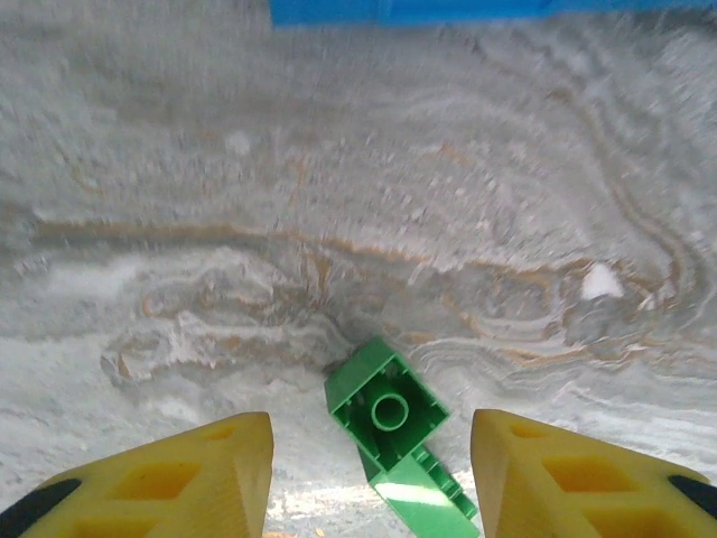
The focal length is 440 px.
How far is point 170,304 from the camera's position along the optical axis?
0.184 m

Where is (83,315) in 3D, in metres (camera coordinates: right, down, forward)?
(-0.115, 0.019, 0.179)

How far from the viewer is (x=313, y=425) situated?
19.3 centimetres

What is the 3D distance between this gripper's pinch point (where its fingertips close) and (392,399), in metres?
0.072

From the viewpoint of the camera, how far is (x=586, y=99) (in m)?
0.207

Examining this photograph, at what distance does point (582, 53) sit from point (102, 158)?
220 mm

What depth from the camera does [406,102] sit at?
7.71 inches

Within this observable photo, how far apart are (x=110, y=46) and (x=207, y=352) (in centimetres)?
13.3

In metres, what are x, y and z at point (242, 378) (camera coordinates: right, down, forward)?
(-0.052, 0.047, 0.189)

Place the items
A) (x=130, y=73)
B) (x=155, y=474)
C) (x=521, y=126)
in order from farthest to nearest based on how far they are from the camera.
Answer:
(x=521, y=126) → (x=130, y=73) → (x=155, y=474)

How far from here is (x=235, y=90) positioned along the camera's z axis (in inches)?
7.31

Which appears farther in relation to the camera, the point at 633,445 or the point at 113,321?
the point at 633,445

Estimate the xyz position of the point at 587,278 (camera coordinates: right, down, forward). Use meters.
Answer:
(0.107, 0.004, 0.209)

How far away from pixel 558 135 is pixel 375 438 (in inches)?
6.28

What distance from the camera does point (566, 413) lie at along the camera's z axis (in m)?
0.209

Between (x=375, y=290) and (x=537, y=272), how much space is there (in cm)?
7.7

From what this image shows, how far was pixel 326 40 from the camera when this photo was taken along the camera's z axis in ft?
0.625

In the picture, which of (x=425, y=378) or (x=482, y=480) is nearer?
(x=482, y=480)

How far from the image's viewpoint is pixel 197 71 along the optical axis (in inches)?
7.22

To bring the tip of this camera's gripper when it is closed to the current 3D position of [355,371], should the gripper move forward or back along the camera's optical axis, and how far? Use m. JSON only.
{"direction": "forward", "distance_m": 0.077}

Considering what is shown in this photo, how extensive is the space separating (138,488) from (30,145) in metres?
0.169

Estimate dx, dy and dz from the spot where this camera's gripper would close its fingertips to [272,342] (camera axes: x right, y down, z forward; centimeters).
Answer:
(-4.1, -0.4, 9.7)

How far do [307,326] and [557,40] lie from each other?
0.176m

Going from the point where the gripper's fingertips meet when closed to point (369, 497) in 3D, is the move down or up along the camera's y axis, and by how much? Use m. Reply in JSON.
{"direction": "down", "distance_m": 0.067}

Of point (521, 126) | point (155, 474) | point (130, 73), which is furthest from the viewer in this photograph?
point (521, 126)

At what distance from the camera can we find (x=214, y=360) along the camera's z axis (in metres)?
0.187
